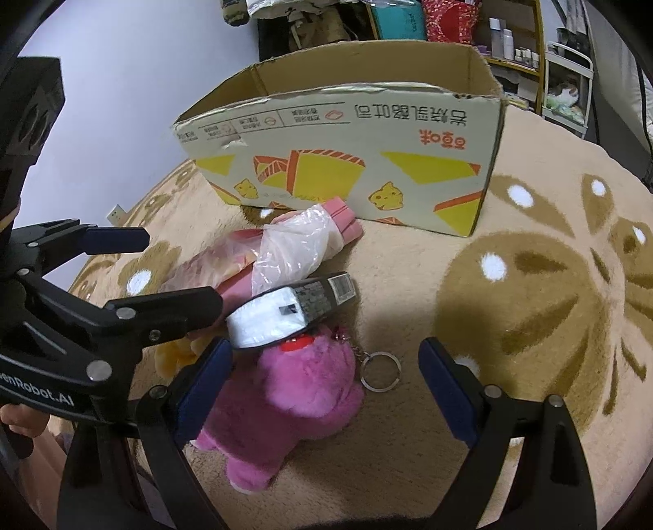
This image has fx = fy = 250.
At which pixel can you see a black-and-white packet, and how far away, in cm? Write "missing" for anything that's not in the picture.
(x=289, y=309), 10 centimetres
